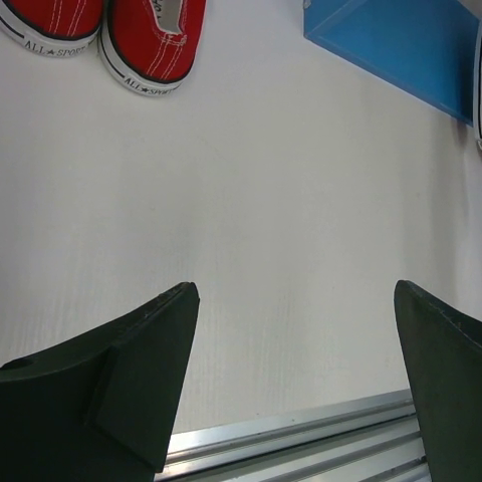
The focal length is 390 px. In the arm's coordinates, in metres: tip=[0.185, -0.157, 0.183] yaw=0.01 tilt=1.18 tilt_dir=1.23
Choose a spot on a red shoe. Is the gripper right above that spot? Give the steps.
Red shoe: at (51, 27)
Where the gripper would land: (144, 301)
Offset right in the picture: about -0.078 m
Offset up in the picture: about 0.160 m
Picture right, in the arm's axes = (cos(yaw), sin(yaw)) = (cos(0.01), sin(0.01)) = (1.000, 0.010)
Picture up, in the arm's axes = (-sin(yaw), cos(yaw)) = (-0.010, 1.000)
Move = offset right * picture right + offset up * picture up = -0.078 * (1.000, 0.010) + 0.160 * (-0.010, 1.000) = (-0.080, 0.159) m
Goal = tip + move = (0.185, -0.157) + (-0.080, 0.159) = (0.105, 0.002) m
Length of the move = sqrt((-0.080)^2 + 0.159^2) = 0.178 m
Lined up (within 0.02 m)? 0.178 >= 0.02, so no
